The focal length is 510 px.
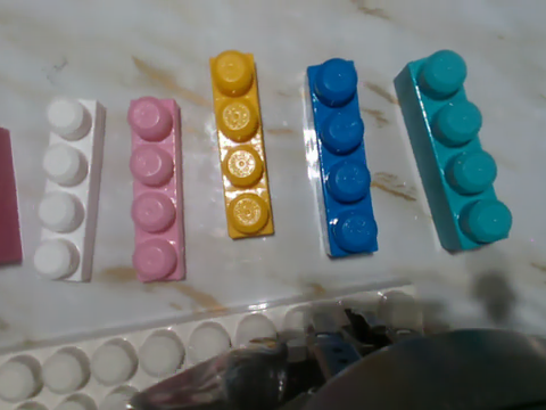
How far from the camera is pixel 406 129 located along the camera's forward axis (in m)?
0.378

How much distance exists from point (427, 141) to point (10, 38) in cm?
30.9

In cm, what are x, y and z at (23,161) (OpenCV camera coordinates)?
(-18.3, -3.2, 37.5)

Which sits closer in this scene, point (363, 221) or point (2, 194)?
point (363, 221)

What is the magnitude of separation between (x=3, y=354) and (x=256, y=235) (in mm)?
200

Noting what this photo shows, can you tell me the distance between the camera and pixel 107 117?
0.377 m

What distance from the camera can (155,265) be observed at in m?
0.336

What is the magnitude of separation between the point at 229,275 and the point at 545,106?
25.8 cm

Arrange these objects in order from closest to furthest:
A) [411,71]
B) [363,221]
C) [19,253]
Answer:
[363,221] < [411,71] < [19,253]

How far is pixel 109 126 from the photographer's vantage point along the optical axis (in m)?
0.376

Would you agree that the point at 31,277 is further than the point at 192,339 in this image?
Yes

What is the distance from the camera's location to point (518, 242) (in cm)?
37.6

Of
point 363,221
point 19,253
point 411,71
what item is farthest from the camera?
point 19,253

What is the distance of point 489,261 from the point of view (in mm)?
375

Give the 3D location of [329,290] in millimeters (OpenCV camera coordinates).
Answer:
(41, 62, 373)

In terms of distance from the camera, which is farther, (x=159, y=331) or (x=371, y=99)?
(x=371, y=99)

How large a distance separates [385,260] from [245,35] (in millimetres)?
193

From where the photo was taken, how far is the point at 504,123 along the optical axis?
0.379 metres

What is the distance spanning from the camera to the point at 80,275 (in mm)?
354

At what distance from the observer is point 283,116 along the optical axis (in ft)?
1.239

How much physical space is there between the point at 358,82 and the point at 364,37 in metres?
0.034

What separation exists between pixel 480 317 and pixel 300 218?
146 millimetres

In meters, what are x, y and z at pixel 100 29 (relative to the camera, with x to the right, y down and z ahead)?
(-0.127, -0.130, 0.379)
